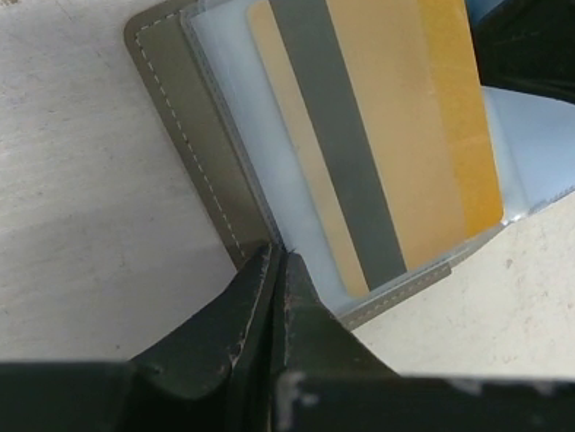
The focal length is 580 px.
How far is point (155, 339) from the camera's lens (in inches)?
5.87

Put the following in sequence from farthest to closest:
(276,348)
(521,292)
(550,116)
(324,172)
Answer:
1. (521,292)
2. (550,116)
3. (324,172)
4. (276,348)

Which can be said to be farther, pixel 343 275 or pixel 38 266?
pixel 343 275

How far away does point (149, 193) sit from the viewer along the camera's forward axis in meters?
0.137

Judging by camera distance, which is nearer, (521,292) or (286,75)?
(286,75)

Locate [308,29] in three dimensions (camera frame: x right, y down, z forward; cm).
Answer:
(0.5, -4.4, 13.3)

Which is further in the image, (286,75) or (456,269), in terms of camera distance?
(456,269)

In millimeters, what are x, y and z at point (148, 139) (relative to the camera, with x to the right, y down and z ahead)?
(-32, -18, 134)

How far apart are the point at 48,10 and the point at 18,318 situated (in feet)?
0.227

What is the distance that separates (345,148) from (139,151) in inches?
1.98

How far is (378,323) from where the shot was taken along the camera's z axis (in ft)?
0.582

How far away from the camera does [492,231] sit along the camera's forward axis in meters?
0.172

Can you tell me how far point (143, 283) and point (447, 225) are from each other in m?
0.084

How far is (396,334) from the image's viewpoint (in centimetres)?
18.2

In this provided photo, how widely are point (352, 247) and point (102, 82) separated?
0.075m

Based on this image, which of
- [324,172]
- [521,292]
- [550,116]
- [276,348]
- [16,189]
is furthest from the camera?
[521,292]

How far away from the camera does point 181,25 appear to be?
0.128 meters

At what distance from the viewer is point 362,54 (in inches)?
5.44

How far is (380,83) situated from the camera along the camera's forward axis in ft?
0.465

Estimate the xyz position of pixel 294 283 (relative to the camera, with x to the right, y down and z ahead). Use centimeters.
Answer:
(0.1, 1.4, 11.6)

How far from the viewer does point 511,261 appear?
19.3 cm

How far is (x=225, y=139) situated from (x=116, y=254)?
38 millimetres

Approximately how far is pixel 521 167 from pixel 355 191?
56 millimetres
